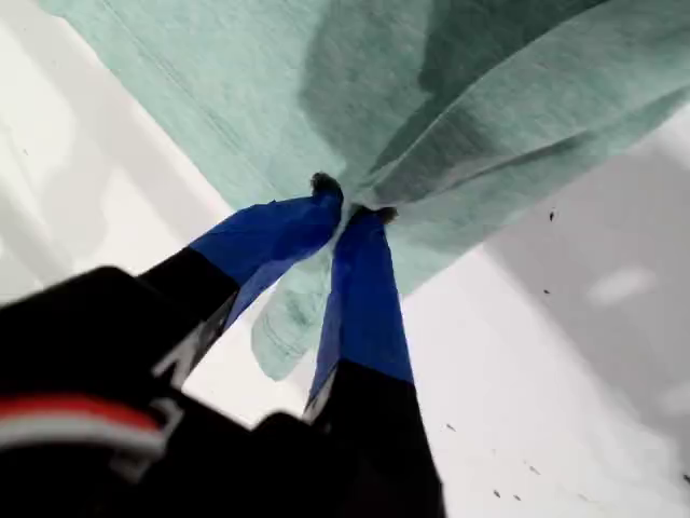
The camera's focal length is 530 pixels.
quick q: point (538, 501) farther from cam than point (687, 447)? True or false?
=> true
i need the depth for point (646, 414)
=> 18.8 centimeters
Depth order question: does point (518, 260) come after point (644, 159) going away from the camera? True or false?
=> true
